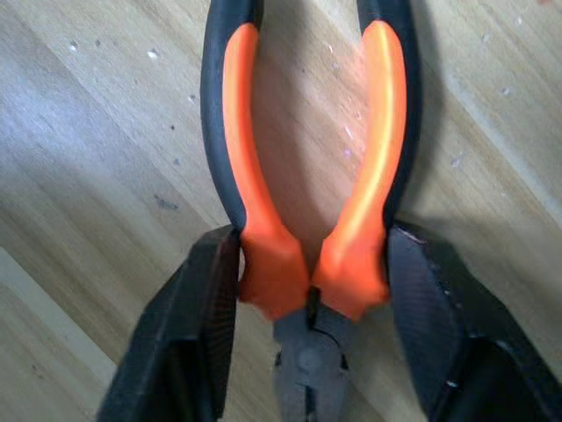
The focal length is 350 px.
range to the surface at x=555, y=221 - 0.10 m
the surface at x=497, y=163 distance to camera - 0.10 m
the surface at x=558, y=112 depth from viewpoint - 0.10 m
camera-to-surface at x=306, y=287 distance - 0.09 m
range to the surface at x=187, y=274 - 0.07 m
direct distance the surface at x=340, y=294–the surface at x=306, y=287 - 0.01 m
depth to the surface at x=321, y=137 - 0.10 m
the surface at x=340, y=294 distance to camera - 0.09 m
